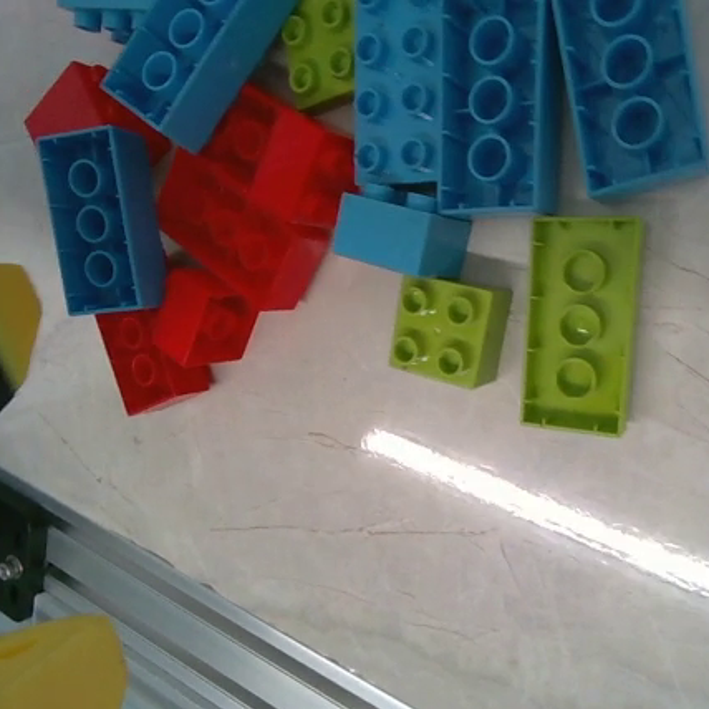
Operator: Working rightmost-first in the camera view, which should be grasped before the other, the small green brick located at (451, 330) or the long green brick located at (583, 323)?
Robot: the long green brick
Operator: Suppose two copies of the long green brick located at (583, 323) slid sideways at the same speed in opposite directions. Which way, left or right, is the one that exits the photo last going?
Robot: left
